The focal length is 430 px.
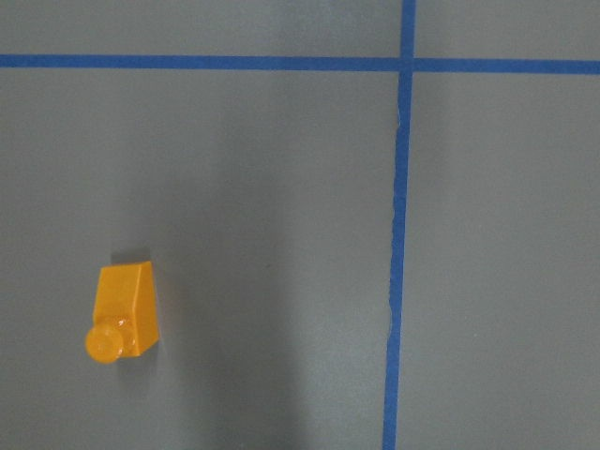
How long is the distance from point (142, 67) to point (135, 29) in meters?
0.029

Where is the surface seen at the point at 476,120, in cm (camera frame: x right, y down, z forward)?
(13.0, -7.6, 32.0)

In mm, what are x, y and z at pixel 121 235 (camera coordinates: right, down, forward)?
(-141, 10, 339)

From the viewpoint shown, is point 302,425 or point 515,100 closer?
point 515,100

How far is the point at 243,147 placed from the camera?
0.330m

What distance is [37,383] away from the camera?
13.78 inches

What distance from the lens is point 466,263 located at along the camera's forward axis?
327 mm

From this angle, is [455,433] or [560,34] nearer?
[560,34]

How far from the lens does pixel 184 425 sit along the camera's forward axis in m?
0.346

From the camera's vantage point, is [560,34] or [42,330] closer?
[560,34]

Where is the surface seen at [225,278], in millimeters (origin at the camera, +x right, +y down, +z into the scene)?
(-59, 43, 337)

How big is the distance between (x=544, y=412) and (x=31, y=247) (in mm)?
419

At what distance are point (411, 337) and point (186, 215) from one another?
197mm

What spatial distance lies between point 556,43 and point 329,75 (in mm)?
166

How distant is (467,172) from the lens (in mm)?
323

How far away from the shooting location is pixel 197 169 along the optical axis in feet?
1.093

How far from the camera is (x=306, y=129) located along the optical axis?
0.327 m

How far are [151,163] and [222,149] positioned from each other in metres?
0.057

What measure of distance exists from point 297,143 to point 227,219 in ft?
0.260

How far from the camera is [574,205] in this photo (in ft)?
1.050

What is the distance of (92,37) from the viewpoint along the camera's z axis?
332 millimetres
